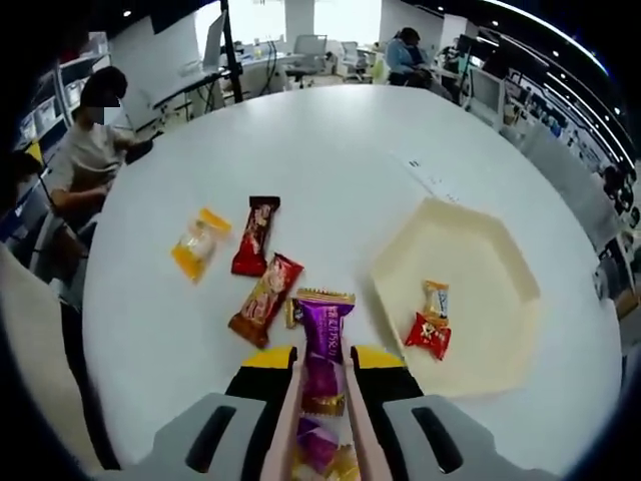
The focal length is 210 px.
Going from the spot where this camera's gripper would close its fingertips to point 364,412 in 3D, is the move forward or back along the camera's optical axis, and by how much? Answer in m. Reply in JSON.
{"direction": "back", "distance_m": 0.076}

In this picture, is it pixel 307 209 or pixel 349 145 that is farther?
pixel 349 145

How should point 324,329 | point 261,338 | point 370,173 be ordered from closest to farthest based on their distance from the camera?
1. point 324,329
2. point 261,338
3. point 370,173

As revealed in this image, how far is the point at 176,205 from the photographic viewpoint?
0.818 feet

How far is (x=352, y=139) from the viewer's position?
336mm

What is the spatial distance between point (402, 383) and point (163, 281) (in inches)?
9.61

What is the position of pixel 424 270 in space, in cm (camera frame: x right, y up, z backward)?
(10.0, -2.3, -19.5)

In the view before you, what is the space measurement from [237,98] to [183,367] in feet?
3.09

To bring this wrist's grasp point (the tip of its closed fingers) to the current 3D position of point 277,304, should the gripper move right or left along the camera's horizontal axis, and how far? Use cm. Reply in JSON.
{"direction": "left", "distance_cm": 5.1}

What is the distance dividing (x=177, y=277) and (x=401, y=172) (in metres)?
0.33

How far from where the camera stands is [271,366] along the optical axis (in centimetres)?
7.8

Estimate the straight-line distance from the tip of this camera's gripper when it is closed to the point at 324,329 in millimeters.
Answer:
12

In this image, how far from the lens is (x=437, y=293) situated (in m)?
0.17

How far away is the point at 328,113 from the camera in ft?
1.33

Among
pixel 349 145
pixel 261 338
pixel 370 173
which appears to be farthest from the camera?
pixel 349 145

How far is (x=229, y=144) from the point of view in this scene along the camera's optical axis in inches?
13.16

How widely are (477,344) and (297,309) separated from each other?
177 mm

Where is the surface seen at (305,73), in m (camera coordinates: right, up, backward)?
(-0.210, 1.974, -1.808)

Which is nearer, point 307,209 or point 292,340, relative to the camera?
point 292,340

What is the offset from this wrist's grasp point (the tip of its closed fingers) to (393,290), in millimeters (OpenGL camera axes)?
(51, 16, -56)

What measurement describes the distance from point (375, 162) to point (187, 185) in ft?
0.97

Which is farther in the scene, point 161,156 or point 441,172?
point 161,156

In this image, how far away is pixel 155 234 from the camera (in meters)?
0.22

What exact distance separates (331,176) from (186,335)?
10.08 inches

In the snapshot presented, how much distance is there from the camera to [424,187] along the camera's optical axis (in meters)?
0.27

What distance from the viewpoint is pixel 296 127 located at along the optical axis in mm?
363

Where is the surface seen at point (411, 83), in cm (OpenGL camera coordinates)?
(83.7, 158.0, -146.6)
